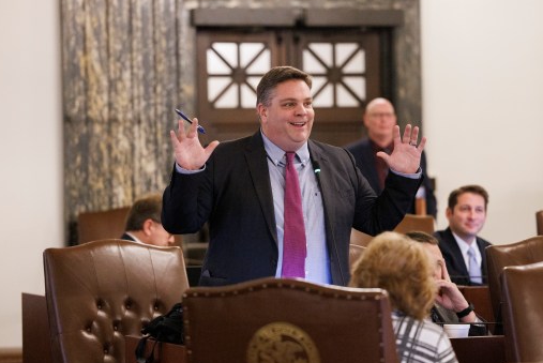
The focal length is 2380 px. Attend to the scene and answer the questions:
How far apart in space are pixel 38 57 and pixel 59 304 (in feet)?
25.6

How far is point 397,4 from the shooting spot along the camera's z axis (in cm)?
1731

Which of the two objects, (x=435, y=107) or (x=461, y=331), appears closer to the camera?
(x=461, y=331)

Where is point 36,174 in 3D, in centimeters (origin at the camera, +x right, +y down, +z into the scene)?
(-161, -5, 1637)

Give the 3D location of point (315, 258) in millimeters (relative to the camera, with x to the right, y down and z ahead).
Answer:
(147, 257, 7928)

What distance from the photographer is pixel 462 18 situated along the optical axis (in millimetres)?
17507

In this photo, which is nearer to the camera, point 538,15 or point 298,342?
point 298,342

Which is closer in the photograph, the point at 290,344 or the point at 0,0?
the point at 290,344

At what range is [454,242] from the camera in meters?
12.7

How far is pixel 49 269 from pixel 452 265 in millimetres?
4054

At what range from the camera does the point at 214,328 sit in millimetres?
6102

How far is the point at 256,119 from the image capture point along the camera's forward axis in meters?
17.2

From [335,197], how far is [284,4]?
8970mm

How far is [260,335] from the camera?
593cm

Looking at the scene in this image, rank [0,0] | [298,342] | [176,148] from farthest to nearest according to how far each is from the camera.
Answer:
[0,0] > [176,148] > [298,342]

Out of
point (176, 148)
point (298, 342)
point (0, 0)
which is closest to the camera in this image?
point (298, 342)

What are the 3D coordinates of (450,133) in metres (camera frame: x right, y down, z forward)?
(1.32, -0.36, 17.55)

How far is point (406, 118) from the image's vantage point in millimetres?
17337

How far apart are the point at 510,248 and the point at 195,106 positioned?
6.61 m

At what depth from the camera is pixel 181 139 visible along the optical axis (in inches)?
296

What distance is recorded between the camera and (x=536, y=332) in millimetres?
6758

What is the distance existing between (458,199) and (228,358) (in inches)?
284

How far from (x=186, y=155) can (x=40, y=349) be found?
2.62 meters
